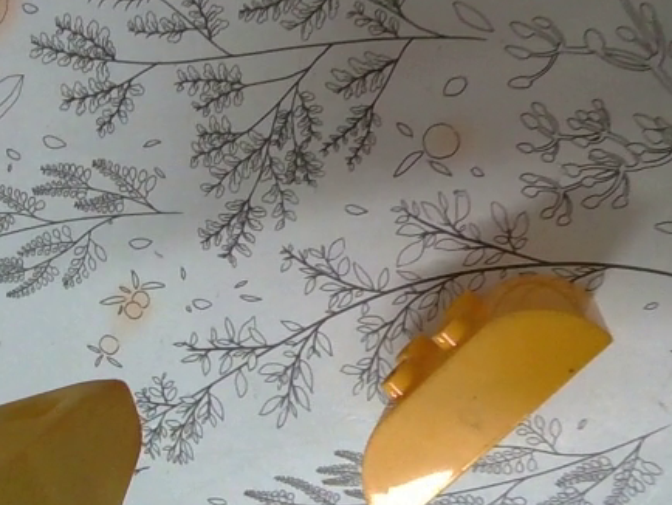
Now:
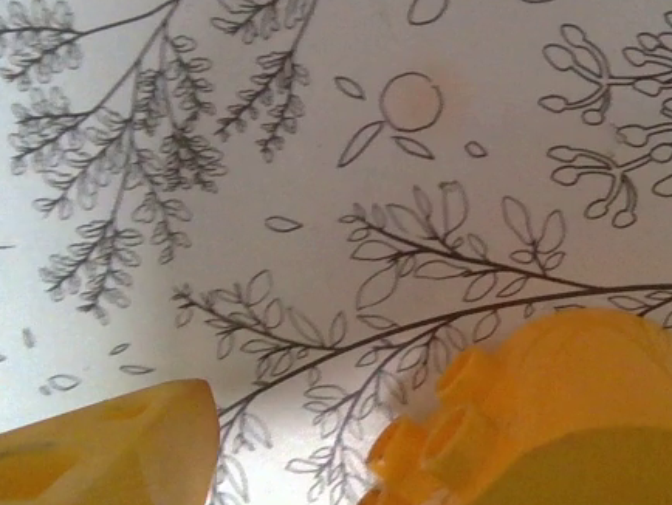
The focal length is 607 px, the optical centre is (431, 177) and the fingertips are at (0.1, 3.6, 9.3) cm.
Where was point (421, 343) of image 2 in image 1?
[435, 291]
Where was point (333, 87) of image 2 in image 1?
[395, 128]
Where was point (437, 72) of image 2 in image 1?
[457, 124]
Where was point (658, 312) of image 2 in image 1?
[583, 279]
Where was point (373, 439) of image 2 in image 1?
[399, 353]
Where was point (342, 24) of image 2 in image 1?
[404, 92]
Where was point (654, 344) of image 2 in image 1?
[575, 294]
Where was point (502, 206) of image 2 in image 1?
[491, 207]
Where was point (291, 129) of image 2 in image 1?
[367, 151]
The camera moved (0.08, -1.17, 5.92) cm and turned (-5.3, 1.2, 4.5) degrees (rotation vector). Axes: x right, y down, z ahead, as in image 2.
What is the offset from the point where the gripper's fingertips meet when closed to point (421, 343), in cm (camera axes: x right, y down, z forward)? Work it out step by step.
Same point in image 1: (435, 291)
Lens distortion: small
Without the rotation = (435, 291) rotated by (5.3, -1.2, -4.5) degrees = (429, 234)
Parallax in y = 234 − 343 = -109 px
Pixels from centre = 234 − 177 = 57 px
Depth = (focal length × move down − pixels from centre × move ahead) ÷ parallax = (607 × (-1.17) − 57 × 5.92) ÷ (-109) = (-710.19 − 337.44) ÷ (-109) = -1047.63 ÷ (-109) = 9.6 cm
Right of the camera = (x − centre x) × depth ÷ focal length = (421 − 431) × 9.6 ÷ 607 = -0.2 cm
Down from the camera = (y − centre y) × depth ÷ focal length = (343 − 177) × 9.6 ÷ 607 = 2.6 cm
Offset = (right, down, depth) − fingertips = (-0.2, 2.6, 9.6) − (0.1, 3.6, 9.3) = (-0.3, -1.0, 0.3) cm
Is that point where the fingertips would close? maybe
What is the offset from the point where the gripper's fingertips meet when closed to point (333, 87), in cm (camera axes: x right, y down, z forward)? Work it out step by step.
Same point in image 1: (395, 128)
Lens distortion: small
Without the rotation = (395, 128) rotated by (5.3, -1.2, -4.5) degrees = (376, 74)
Parallax in x = 376 − 333 = 43 px
Pixels from centre = 376 − 431 = -55 px
Depth = (focal length × move right − pixels from centre × move ahead) ÷ parallax = (607 × 0.08 − (-55) × 5.92) ÷ 43 = (48.56 − (-325.6)) ÷ 43 = 374.16 ÷ 43 = 8.7 cm
Right of the camera = (x − centre x) × depth ÷ focal length = (333 − 431) × 8.7 ÷ 607 = -1.4 cm
Down from the camera = (y − centre y) × depth ÷ focal length = (87 − 177) × 8.7 ÷ 607 = -1.3 cm
Offset = (right, down, depth) − fingertips = (-1.4, -1.3, 8.7) − (0.1, 3.6, 9.3) = (-1.5, -4.9, -0.6) cm
Is that point where the fingertips would close? no
